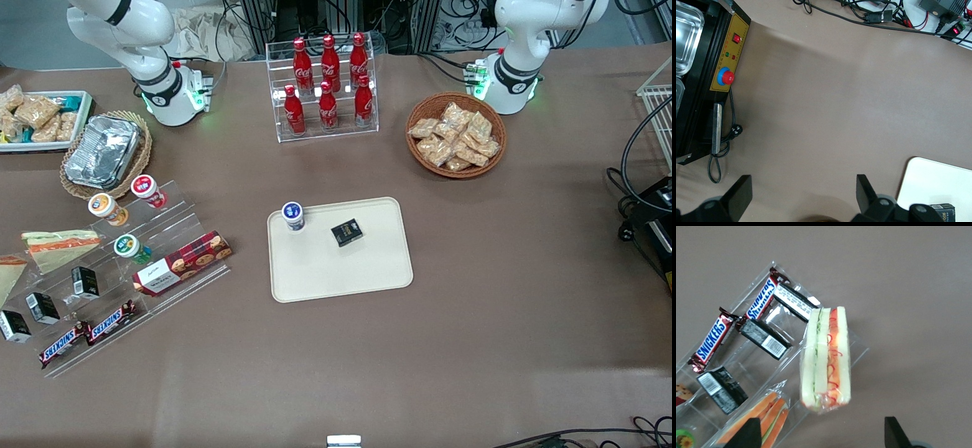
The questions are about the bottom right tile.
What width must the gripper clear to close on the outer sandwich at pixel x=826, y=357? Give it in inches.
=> Around 2.3 inches across.
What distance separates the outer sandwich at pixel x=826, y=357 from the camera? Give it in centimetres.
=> Looks like 24.9 centimetres.
